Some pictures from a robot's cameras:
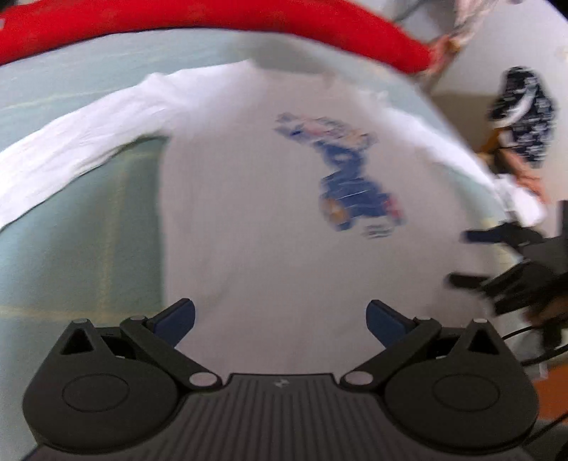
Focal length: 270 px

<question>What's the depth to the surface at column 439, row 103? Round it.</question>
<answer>Around 142 centimetres</answer>
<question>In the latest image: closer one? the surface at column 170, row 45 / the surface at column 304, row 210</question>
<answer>The surface at column 304, row 210</answer>
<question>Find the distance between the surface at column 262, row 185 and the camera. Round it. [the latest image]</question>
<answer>Around 22 centimetres</answer>
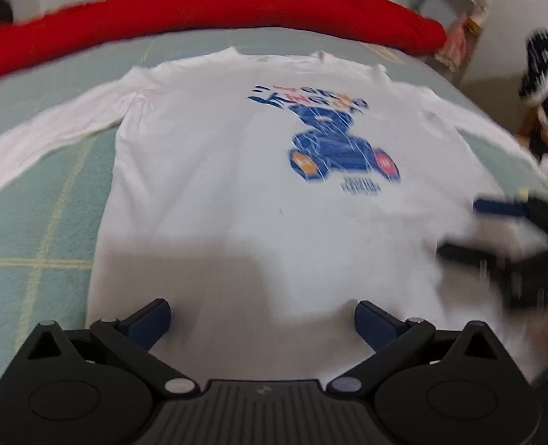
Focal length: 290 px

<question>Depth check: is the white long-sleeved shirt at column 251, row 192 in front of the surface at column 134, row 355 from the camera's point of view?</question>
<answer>No</answer>
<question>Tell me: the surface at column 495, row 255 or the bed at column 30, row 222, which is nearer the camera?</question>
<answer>The surface at column 495, row 255</answer>
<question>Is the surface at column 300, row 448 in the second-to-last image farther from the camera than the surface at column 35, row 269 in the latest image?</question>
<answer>No</answer>
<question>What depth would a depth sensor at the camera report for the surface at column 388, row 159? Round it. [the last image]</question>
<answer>Around 24 centimetres</answer>
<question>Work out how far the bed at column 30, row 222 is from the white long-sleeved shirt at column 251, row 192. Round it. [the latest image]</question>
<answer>Around 17 centimetres</answer>
